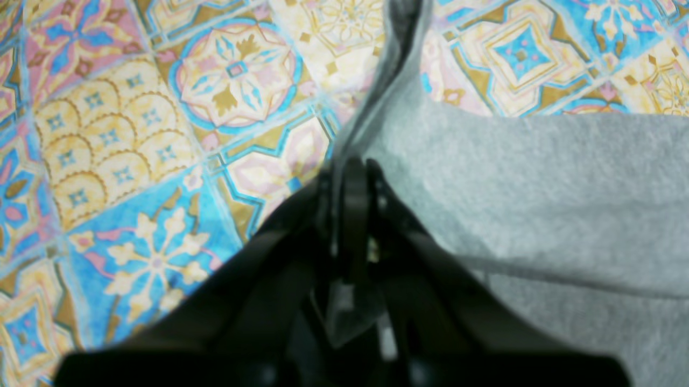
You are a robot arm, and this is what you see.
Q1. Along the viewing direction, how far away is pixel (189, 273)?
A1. 16.7 centimeters

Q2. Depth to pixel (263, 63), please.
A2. 19.7 centimeters

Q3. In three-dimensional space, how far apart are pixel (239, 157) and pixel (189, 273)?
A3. 7.4 centimeters

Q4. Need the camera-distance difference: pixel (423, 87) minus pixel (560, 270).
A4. 4.0 centimeters

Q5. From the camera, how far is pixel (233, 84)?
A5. 19.3 centimeters

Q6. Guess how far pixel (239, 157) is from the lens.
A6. 18.2 centimeters

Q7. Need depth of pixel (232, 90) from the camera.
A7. 19.2 centimeters

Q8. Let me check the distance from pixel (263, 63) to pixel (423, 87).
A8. 10.8 centimeters

